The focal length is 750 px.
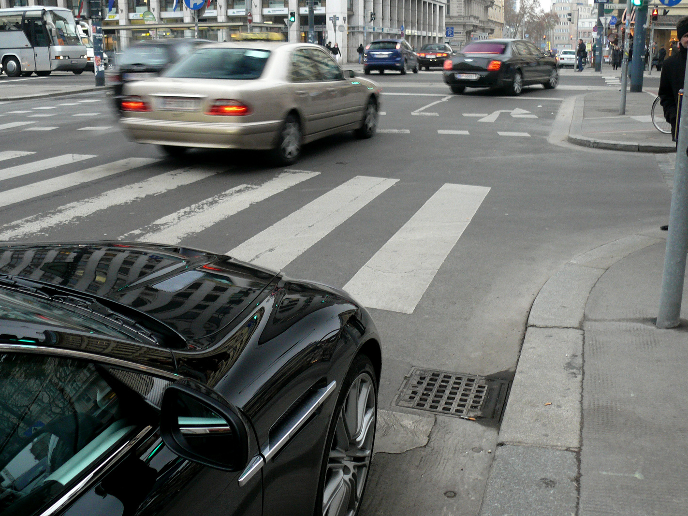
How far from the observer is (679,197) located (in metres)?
4.27

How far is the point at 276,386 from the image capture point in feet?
6.93

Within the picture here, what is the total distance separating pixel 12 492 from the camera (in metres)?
1.43

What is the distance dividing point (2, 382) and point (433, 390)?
9.54 feet

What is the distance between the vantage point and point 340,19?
7931 centimetres

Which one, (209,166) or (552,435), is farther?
(209,166)

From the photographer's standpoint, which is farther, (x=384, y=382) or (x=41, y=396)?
(x=384, y=382)

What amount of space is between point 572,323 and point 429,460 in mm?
1716

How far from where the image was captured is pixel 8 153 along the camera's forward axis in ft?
37.3

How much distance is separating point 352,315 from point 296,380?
64 cm

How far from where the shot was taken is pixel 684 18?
7405 millimetres

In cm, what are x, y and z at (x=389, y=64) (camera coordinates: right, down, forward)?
(218, -920, 3585)

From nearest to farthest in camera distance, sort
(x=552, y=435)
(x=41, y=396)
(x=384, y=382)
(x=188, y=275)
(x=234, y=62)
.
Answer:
(x=41, y=396), (x=188, y=275), (x=552, y=435), (x=384, y=382), (x=234, y=62)

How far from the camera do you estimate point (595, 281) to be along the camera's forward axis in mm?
5418

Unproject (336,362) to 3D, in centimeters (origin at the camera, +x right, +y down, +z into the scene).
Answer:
(-3, 35, 253)

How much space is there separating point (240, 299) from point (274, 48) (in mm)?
8532

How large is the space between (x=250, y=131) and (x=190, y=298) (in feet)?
24.3

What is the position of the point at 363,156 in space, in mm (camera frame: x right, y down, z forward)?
(288, -1512, 11220)

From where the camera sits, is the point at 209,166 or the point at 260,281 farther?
the point at 209,166

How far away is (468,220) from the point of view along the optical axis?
7587 millimetres

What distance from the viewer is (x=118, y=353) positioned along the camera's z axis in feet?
5.35

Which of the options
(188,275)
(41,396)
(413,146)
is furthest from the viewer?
(413,146)

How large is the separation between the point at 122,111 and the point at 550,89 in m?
19.2
